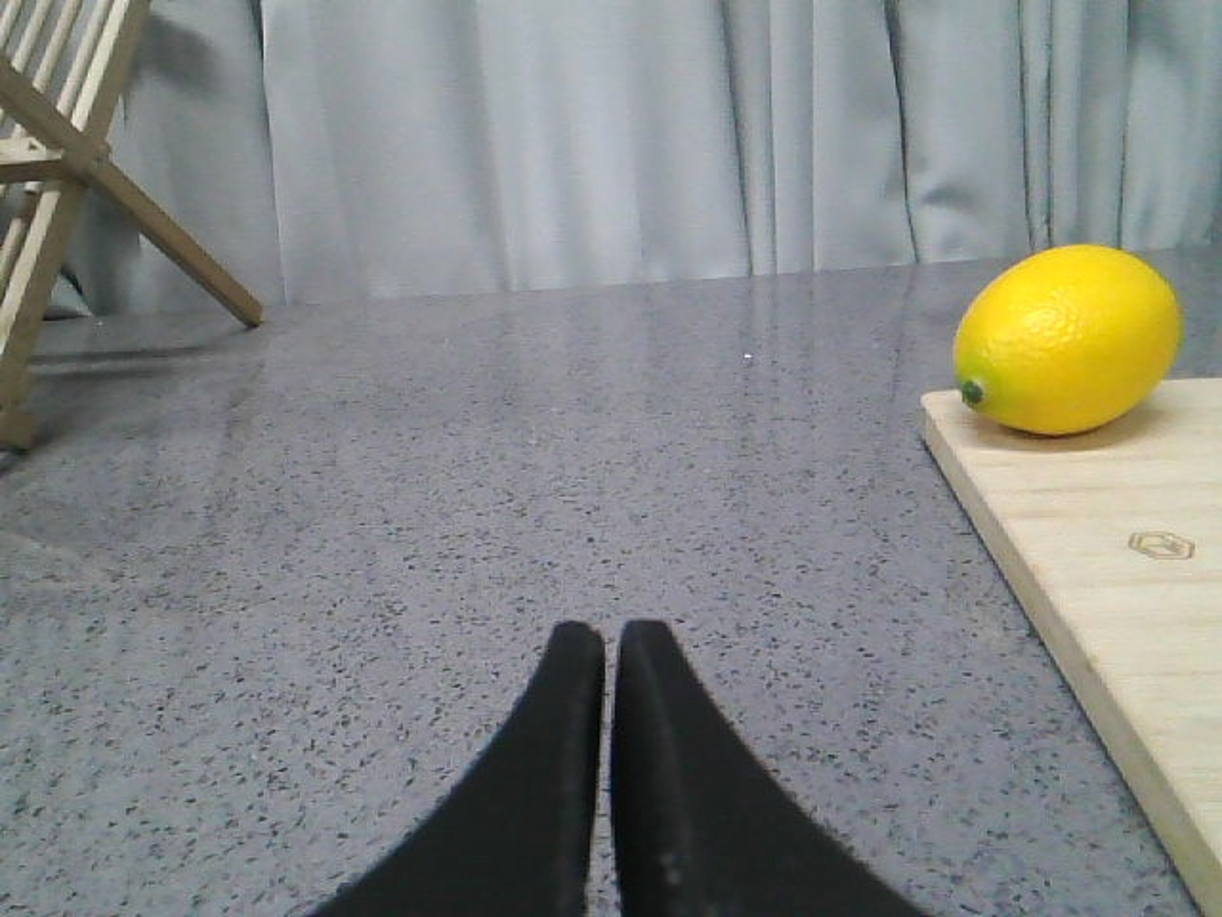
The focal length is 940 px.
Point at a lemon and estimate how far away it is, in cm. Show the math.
Location: (1064, 337)
Edges: (1025, 259), (1107, 423)
Size in pixels = √((1107 − 1025)² + (423 − 259)²) = 183 px
Actual size ≈ 6.5 cm
Depth = focal length × actual size ÷ size in pixels = 940 × 6.5 ÷ 183 = 33.4 cm
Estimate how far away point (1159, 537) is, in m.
0.283
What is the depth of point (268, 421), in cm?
51.2
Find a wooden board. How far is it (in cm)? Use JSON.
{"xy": [1125, 633], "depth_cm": 24.1}
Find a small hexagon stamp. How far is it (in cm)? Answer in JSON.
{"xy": [1158, 547], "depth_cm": 27.7}
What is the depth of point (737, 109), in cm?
69.6
